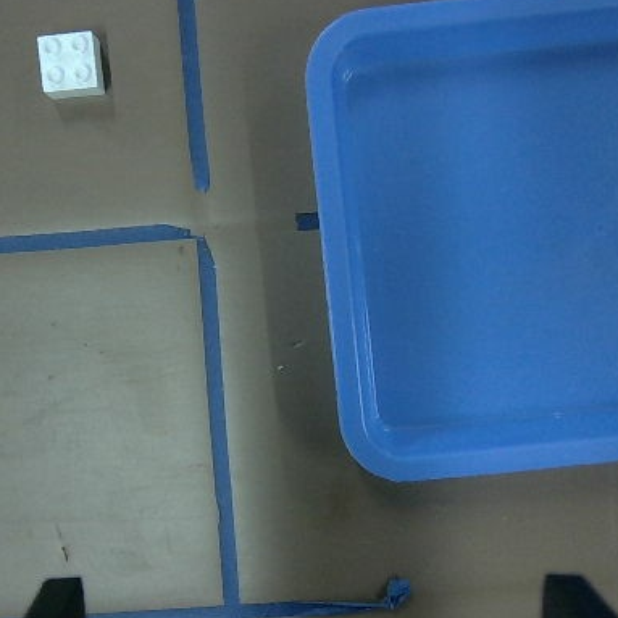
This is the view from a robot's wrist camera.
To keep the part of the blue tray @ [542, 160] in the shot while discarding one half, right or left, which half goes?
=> left
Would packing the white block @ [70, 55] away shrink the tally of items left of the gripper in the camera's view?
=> yes
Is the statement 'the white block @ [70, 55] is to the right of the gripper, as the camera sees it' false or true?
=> false
